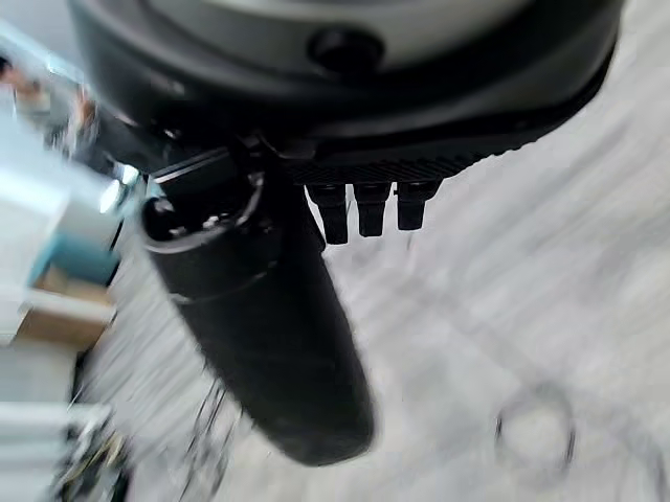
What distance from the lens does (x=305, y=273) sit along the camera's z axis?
6.8cm

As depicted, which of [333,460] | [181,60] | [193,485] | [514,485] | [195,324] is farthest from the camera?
[193,485]

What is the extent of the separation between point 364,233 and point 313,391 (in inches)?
3.62

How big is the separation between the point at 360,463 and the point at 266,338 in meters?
0.78

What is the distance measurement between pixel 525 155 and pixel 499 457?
59.5 centimetres

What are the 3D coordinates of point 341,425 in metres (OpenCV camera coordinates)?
(0.003, 0.047, 0.090)

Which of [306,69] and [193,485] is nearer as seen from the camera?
[306,69]

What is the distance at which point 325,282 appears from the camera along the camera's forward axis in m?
0.07

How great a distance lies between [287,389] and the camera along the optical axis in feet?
0.25

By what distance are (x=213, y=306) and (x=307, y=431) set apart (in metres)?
0.05

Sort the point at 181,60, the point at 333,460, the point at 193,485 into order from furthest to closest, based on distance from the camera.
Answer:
the point at 193,485
the point at 333,460
the point at 181,60

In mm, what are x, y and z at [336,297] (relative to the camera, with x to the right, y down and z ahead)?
(1, 9, 80)

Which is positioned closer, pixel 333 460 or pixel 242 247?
pixel 242 247

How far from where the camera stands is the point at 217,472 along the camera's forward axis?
987 mm

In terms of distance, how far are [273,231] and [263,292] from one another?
0.01 meters

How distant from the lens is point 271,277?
0.06 m

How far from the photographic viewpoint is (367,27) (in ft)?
0.13

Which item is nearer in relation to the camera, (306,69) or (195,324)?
(306,69)

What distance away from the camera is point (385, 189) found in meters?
0.12

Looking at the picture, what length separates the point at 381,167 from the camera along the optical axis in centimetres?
6.4

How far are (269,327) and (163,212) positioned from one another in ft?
0.10

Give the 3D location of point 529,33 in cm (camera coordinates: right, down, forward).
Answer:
(2.5, -2.9, 4.1)

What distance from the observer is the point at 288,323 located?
0.07 meters
